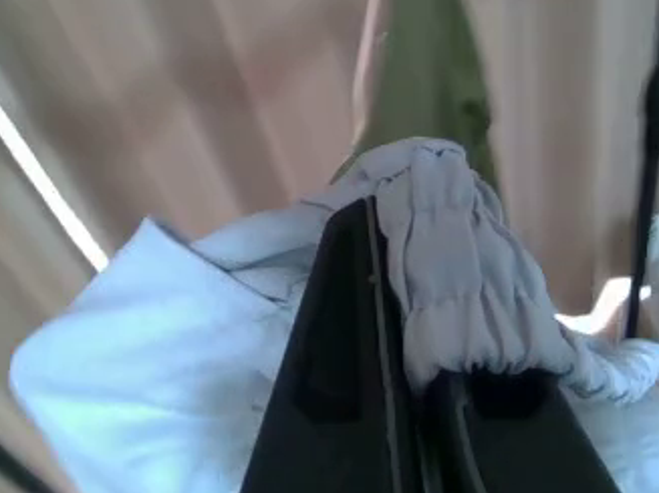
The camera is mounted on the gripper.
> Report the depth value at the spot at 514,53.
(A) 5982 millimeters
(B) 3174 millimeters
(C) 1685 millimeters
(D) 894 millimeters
D
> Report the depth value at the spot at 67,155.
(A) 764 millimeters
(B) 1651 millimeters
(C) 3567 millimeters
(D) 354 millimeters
A
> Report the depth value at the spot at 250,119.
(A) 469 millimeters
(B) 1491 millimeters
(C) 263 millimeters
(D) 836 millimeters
D
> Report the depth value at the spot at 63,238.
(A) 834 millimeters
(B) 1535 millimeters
A
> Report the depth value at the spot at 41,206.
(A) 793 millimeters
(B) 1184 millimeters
A
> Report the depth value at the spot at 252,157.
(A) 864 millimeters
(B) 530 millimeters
A
